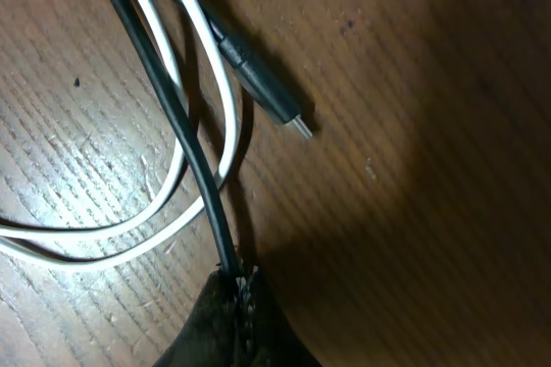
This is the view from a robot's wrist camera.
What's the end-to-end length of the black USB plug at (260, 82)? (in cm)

It's about 3.9 centimetres long.

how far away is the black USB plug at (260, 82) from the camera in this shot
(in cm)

Roughly 8.3 centimetres from the viewpoint.

